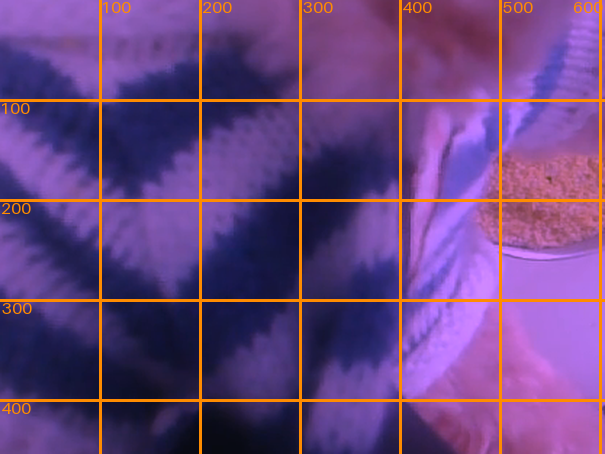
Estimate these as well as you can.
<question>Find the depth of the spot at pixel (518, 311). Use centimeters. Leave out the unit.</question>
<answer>31.8</answer>
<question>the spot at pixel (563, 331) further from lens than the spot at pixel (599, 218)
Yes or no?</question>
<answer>yes</answer>
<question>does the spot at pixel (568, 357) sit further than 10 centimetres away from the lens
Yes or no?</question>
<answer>yes</answer>
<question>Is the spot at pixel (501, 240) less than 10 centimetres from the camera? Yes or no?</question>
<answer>no</answer>
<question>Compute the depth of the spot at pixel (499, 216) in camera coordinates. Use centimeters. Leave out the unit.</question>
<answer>22.8</answer>
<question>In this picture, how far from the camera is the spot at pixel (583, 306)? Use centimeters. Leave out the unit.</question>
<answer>33.0</answer>
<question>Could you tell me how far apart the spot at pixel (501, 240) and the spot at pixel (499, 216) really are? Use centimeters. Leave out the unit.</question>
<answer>0.8</answer>
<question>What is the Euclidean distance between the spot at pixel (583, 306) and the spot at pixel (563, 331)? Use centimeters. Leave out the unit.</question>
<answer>1.5</answer>
